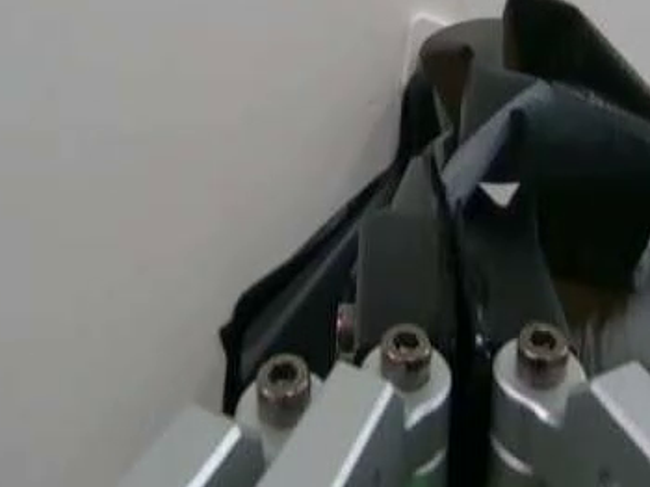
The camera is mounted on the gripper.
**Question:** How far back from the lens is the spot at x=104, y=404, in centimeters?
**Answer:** Close to 42 cm.

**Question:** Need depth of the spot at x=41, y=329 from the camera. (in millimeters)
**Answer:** I'd say 397 mm.

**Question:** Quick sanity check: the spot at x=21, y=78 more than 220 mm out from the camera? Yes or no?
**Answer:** Yes

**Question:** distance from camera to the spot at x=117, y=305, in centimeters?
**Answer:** 41 cm from the camera.

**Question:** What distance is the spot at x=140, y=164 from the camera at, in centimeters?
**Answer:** 40 cm from the camera.

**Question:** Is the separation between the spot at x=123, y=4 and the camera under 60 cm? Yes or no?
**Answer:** Yes

